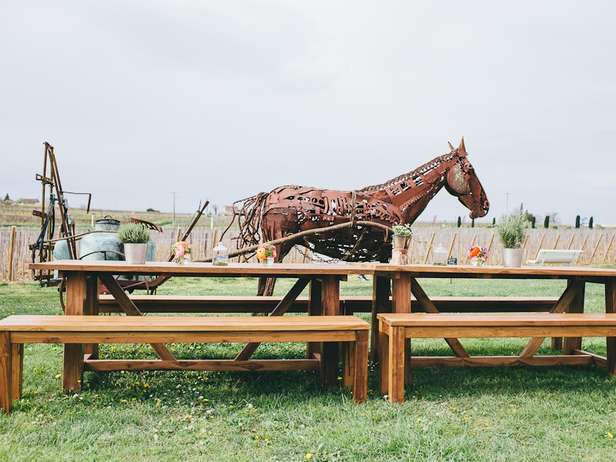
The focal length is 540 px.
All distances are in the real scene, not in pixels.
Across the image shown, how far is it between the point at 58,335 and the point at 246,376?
1575 millimetres

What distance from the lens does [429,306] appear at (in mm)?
4606

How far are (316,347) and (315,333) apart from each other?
1191 mm

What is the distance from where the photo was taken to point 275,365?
4208 millimetres

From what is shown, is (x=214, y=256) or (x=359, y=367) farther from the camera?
(x=214, y=256)

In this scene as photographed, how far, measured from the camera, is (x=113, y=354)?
5379 millimetres

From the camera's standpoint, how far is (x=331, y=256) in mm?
6479

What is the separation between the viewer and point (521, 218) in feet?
15.5

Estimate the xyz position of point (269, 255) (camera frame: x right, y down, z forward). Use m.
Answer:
(-0.33, 0.21, 4.72)

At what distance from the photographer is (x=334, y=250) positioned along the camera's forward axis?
642 cm

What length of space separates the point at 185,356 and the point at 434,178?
3.61 m

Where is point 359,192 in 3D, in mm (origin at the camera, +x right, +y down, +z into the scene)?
(630, -470, 6493)

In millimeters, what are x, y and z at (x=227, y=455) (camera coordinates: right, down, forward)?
(-424, 1184, 2847)

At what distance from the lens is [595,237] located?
25.3 meters

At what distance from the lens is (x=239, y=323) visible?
12.1 feet

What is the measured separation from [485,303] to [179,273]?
306 centimetres

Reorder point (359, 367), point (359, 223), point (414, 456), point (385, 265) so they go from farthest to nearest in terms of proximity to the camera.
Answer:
point (359, 223) → point (385, 265) → point (359, 367) → point (414, 456)

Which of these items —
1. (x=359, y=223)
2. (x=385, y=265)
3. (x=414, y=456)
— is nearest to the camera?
(x=414, y=456)

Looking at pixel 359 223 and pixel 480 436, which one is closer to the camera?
pixel 480 436

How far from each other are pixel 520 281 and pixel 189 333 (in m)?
13.2

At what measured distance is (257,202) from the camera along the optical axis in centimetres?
643

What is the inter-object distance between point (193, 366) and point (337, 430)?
4.73 feet
